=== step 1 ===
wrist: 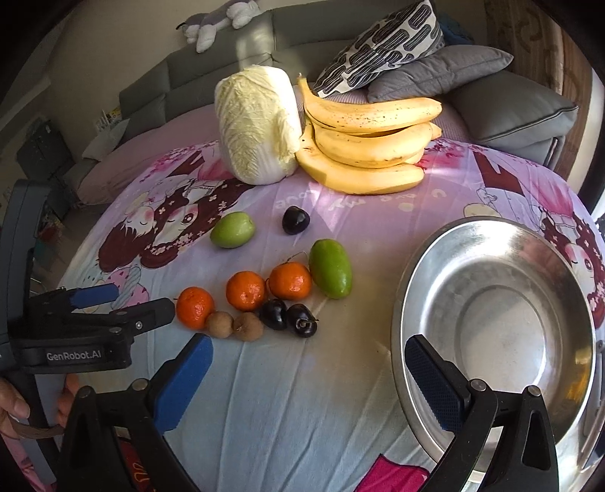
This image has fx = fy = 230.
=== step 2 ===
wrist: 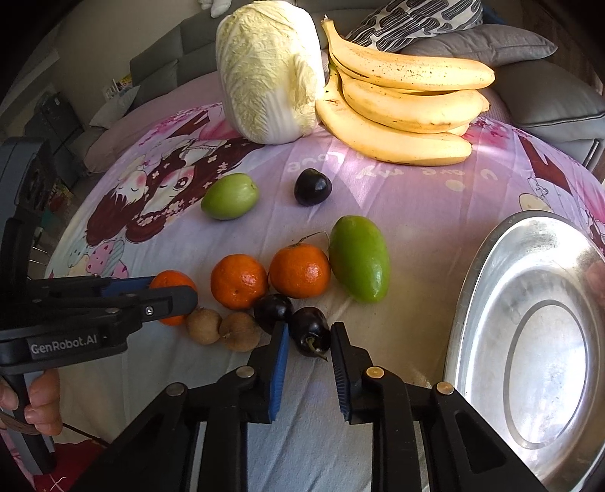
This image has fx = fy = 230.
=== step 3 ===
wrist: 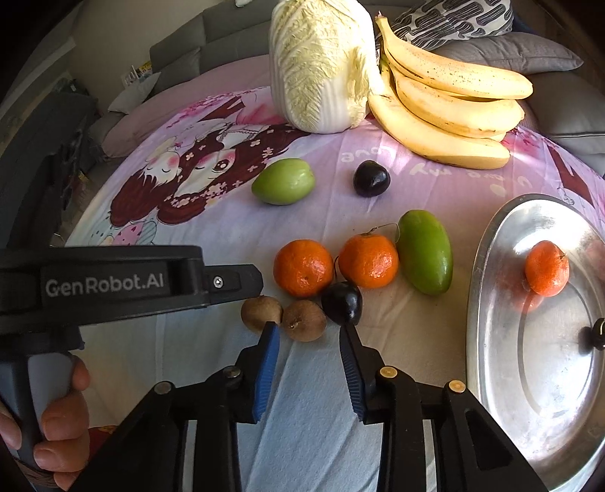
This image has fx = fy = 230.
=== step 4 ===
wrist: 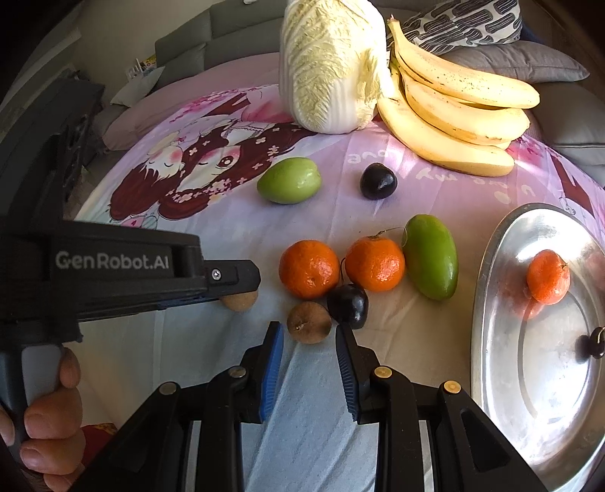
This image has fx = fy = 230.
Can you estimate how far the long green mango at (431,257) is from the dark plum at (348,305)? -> Approximately 56 mm
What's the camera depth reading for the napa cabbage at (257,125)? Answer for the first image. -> Approximately 219 mm
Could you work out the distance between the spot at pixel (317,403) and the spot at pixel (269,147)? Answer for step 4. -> Approximately 254 mm
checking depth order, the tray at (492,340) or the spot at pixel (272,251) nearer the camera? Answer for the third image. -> The tray at (492,340)
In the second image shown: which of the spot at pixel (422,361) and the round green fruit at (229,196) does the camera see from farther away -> The round green fruit at (229,196)
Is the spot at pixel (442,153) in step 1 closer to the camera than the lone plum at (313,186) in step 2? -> No
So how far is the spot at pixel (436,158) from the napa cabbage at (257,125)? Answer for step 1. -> Approximately 274 mm
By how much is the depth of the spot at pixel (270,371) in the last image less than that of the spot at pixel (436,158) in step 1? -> 216 mm
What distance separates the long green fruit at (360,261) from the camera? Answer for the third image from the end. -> Approximately 125 mm
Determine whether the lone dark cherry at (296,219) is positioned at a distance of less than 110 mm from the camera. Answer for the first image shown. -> No
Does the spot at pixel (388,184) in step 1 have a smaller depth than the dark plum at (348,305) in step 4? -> No
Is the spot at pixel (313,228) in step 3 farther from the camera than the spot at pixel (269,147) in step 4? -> No
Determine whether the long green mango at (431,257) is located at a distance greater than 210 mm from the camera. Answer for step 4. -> No
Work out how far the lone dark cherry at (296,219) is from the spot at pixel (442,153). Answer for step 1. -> Approximately 283 mm
